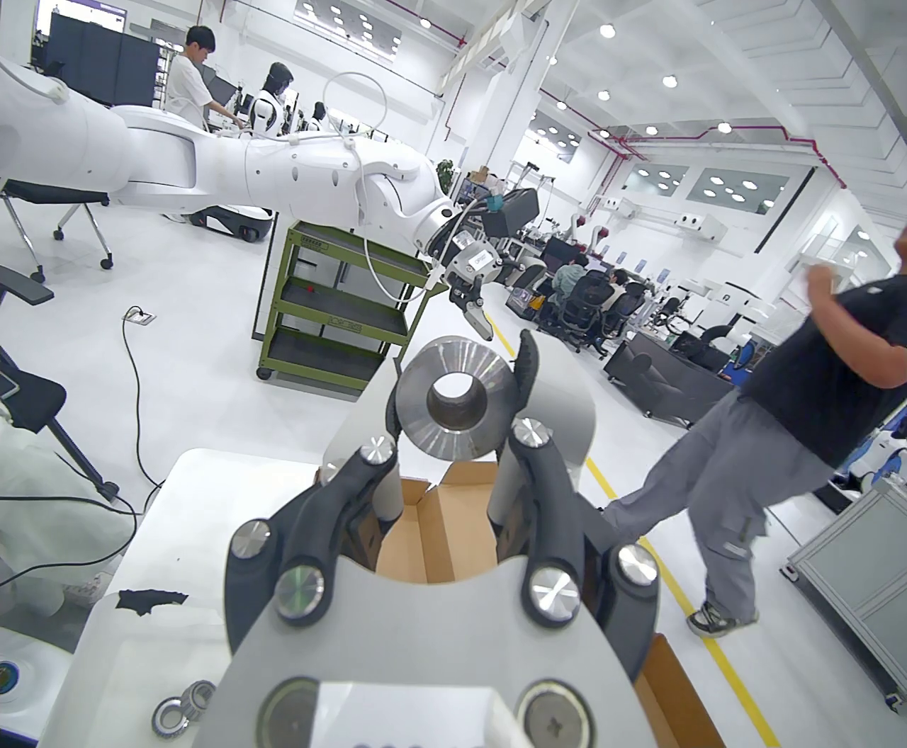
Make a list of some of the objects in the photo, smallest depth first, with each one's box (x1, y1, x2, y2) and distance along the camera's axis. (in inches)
- humanoid robot: [0, 60, 659, 748]; 2.0 in
- metal bearing: [181, 680, 216, 721]; 12.4 in
- cardboard box: [377, 462, 725, 748]; 22.1 in
- green tool cart: [257, 222, 447, 391]; 59.6 in
- black sofa: [604, 334, 734, 427]; 114.3 in
- black office chair: [593, 283, 646, 360]; 146.5 in
- black office chair: [540, 271, 614, 353]; 152.3 in

